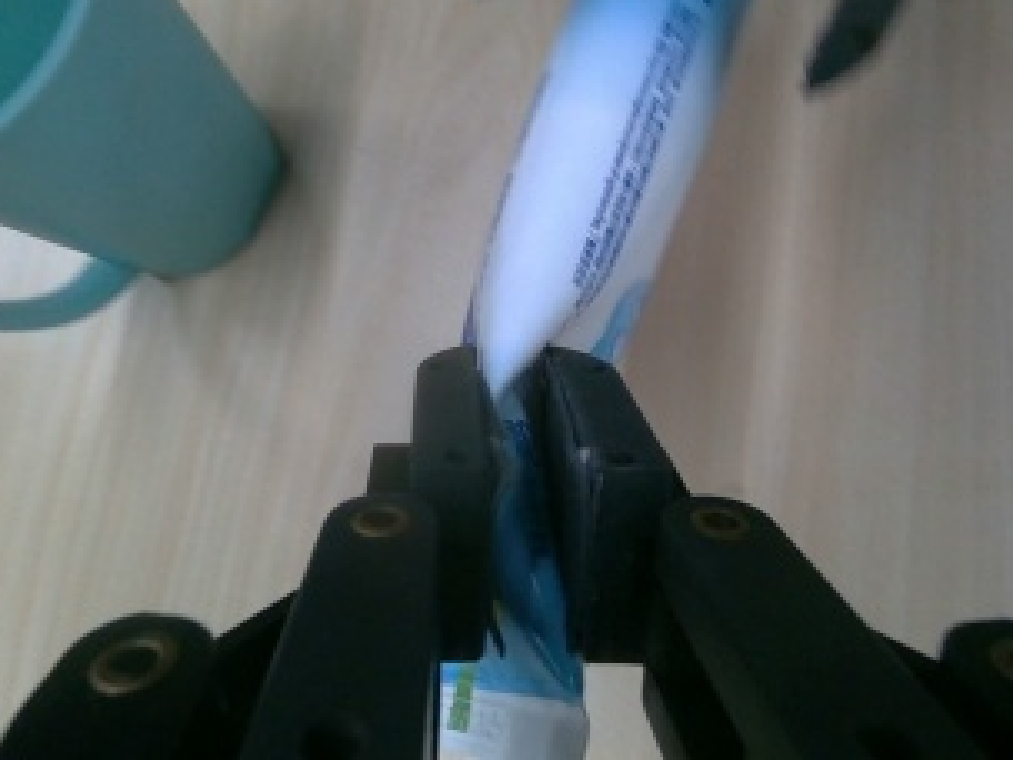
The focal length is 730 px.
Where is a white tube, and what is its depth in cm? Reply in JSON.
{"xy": [628, 101], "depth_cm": 10.3}
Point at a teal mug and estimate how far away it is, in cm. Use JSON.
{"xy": [151, 165], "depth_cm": 19.5}
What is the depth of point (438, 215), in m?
0.238
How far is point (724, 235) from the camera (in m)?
0.211
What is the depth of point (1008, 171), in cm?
19.4
